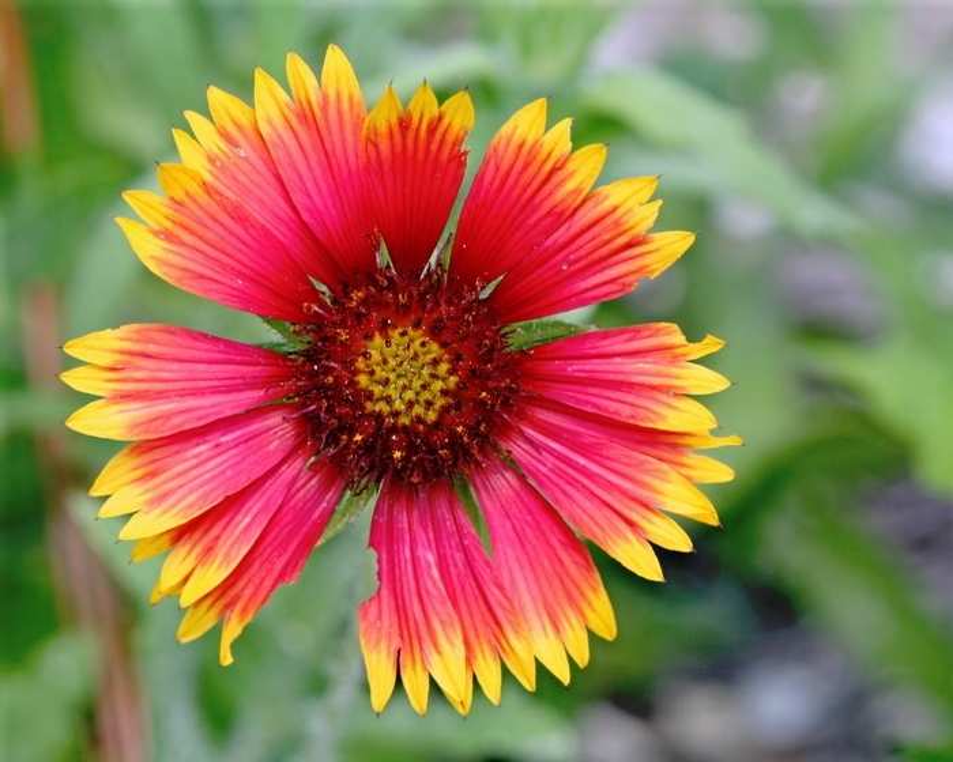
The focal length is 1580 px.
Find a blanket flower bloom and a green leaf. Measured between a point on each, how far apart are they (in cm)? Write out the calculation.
Blanket flower bloom: pixel (400, 378), depth ≈ 16.3 cm
Green leaf: pixel (715, 144), depth ≈ 18.6 cm
Gap across the image ≈ 4.5 cm
Depth gap = 18.6 - 16.3 = 2.3 cm
Distance = sqrt(gap across the image^2 + depth gap^2) = sqrt(4.5^2 + 2.3^2) = 5.1 cm
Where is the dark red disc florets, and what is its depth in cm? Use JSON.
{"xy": [405, 378], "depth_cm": 16.4}
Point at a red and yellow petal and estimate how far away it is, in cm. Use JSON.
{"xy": [410, 610], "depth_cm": 15.1}
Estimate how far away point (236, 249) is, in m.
0.150
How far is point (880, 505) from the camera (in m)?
0.273
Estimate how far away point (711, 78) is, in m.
0.265
